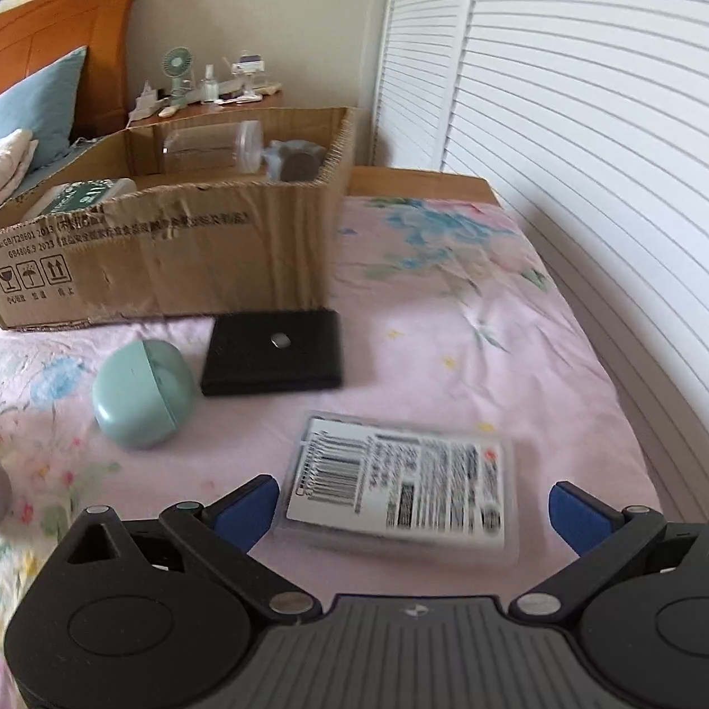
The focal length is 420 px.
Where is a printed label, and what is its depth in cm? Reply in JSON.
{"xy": [391, 482], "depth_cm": 16.0}
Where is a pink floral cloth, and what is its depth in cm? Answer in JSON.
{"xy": [459, 333], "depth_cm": 22.2}
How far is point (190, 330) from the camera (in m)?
0.204
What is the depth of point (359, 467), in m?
0.163
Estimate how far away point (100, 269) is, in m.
0.171
